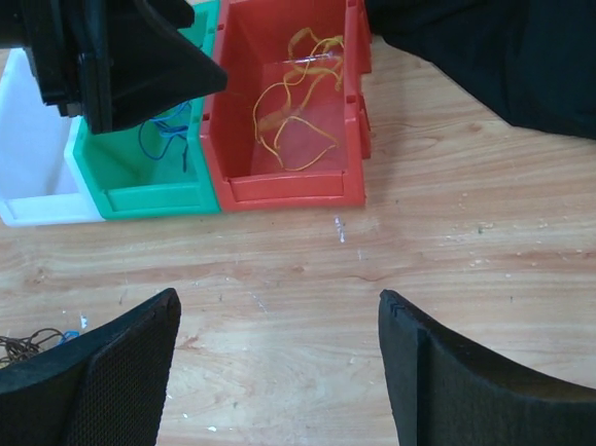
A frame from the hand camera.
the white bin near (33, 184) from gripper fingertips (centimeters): 42.3
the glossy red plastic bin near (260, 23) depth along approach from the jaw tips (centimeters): 32.1
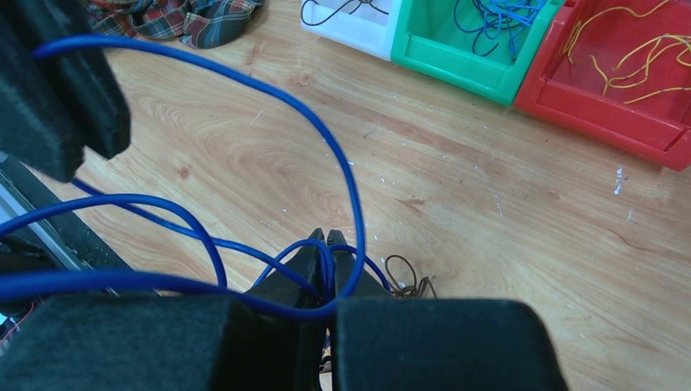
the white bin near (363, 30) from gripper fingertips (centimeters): 26.7
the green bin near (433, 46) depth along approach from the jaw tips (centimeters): 21.6
